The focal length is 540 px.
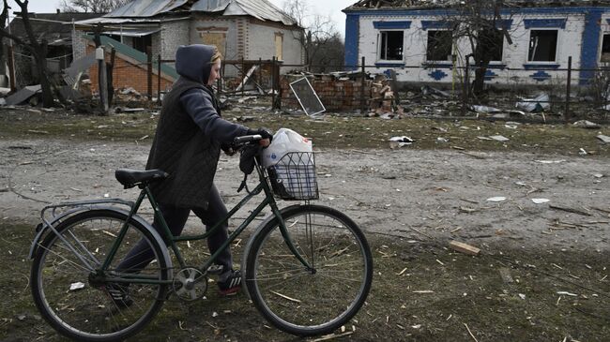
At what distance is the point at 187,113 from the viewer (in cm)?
305

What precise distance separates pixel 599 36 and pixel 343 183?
20.0 metres

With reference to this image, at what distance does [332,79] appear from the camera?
1568cm

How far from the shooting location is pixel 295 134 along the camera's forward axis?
2.95 meters

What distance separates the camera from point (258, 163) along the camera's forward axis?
3.04 metres

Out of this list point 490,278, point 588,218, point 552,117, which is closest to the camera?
point 490,278

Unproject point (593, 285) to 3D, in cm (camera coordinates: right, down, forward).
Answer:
(204, 81, 380)

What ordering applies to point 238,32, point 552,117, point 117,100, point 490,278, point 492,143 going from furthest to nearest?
point 238,32, point 117,100, point 552,117, point 492,143, point 490,278

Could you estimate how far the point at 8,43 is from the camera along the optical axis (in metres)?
16.7

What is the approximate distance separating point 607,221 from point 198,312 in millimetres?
4064

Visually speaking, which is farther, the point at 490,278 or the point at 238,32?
the point at 238,32

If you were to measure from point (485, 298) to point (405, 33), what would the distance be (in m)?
22.6

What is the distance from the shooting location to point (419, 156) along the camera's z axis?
8.58m

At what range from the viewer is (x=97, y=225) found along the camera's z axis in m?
3.01

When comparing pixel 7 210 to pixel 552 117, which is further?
pixel 552 117

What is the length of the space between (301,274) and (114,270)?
1.10 metres

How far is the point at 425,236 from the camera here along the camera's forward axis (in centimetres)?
475

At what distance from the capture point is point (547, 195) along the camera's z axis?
20.3ft

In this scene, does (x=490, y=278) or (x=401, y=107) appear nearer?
(x=490, y=278)

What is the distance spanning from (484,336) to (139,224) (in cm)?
207

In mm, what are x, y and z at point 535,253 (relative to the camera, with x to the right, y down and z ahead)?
(1883, 675, 4387)

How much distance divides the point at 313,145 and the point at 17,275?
618 cm

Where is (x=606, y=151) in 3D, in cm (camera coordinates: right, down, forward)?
(512, -33, 911)
